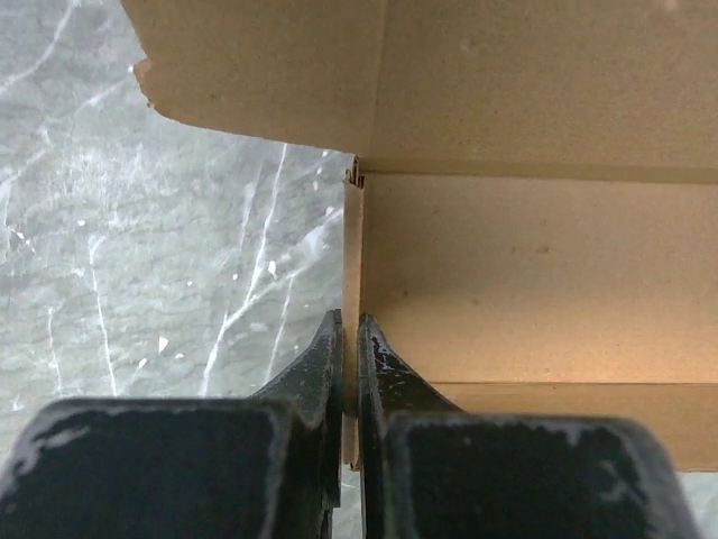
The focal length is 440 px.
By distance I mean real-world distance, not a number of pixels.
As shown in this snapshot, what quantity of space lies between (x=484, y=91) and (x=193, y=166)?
0.18 m

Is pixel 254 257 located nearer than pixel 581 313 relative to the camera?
No

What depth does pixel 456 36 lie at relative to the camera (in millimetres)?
80

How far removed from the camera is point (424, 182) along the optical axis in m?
0.15

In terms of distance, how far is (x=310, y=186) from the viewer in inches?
9.72

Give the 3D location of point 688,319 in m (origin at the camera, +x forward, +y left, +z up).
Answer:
(0.169, -0.128, -0.018)

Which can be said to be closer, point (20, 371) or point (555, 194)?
point (555, 194)

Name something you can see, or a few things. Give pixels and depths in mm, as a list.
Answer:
- paper box [540,281]: 163 mm

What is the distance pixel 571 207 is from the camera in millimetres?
154

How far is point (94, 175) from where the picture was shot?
8.61 inches

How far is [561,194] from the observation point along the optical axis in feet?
0.50

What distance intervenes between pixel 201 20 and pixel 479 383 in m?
0.15

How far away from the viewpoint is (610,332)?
169 mm

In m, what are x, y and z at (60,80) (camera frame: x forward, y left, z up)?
(0.218, 0.150, 0.096)

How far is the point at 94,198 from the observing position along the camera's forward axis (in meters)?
0.22

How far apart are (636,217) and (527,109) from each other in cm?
9.0

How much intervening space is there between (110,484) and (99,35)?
26.4 centimetres

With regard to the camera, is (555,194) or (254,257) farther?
(254,257)
